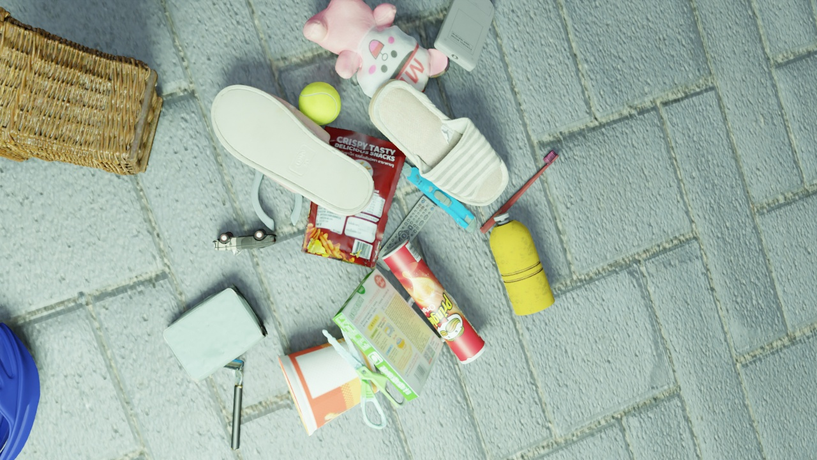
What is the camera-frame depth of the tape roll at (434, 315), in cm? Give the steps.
Edges: (410, 298), (450, 340)
Physical span across the line of sight ≈ 9.6 cm
Apparent span = √((450 - 410)² + (340 - 298)²) = 58 px
Focal length ≈ 590 px
Distance from the camera = focal length · physical span / apparent span = 590 · 9.6 / 58 = 97.7 cm
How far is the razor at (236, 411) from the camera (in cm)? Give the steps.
Edges: (234, 359), (234, 450)
Physical span across the line of sight ≈ 14.1 cm
Apparent span = 450 - 359 = 91 px
Distance from the camera = focal length · physical span / apparent span = 590 · 14.1 / 91 = 91.4 cm
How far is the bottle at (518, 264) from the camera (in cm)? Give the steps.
Edges: (501, 214), (537, 312)
Physical span across the line of sight ≈ 17.2 cm
Apparent span = √((537 - 501)² + (312 - 214)²) = 104 px
Distance from the camera = focal length · physical span / apparent span = 590 · 17.2 / 104 = 97.6 cm
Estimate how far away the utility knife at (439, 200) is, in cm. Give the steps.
Edges: (405, 165), (474, 226)
Physical span across the line of sight ≈ 15.2 cm
Apparent span = √((474 - 405)² + (226 - 165)²) = 92 px
Distance from the camera = focal length · physical span / apparent span = 590 · 15.2 / 92 = 97.5 cm
